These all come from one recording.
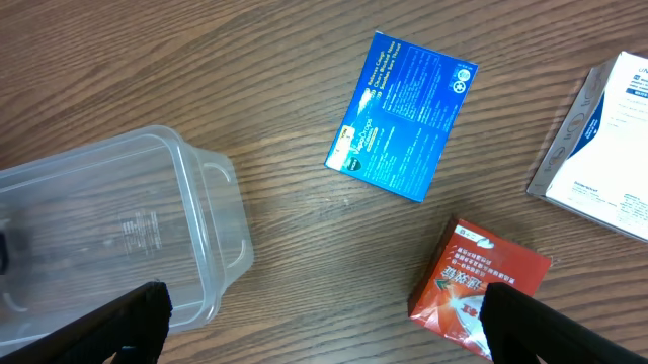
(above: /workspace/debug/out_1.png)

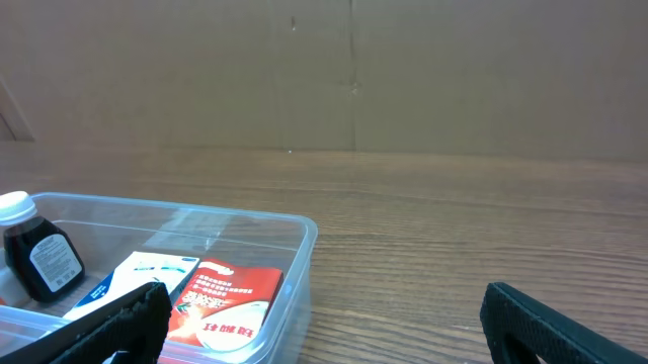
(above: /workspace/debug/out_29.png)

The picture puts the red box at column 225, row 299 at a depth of 9.8 in.
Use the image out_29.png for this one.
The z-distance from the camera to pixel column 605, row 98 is 19.7 in.
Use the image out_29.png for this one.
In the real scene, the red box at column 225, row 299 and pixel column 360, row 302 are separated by 5.3 in, point to point.
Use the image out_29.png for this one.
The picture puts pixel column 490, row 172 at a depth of 20.9 in.
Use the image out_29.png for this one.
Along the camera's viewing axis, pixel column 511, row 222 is 16.1 in out.
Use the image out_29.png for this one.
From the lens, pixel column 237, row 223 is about 11.7 in away.
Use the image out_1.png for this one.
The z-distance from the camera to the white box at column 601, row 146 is 8.7 in.
